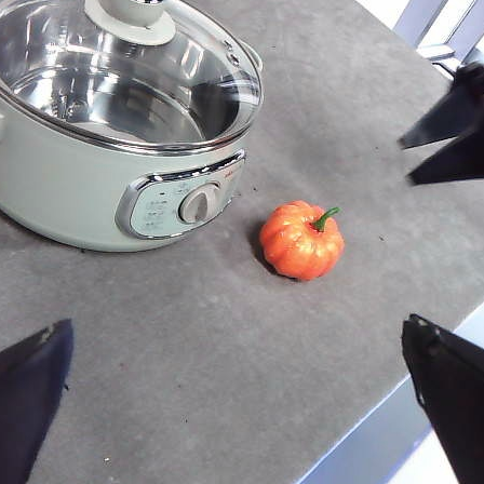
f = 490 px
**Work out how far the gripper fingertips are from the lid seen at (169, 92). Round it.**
41 cm.

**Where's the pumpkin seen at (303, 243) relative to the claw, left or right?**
Going by the photo, right.

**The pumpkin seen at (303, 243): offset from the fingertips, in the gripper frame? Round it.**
It's 6 cm right, 10 cm down and 33 cm forward.

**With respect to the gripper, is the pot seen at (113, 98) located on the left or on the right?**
Left!

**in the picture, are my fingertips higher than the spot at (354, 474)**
Yes.

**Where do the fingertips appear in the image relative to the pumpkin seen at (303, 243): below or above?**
The fingertips appear below the pumpkin seen at (303, 243) in the image.

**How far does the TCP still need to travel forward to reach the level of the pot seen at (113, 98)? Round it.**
That'd be 41 cm.

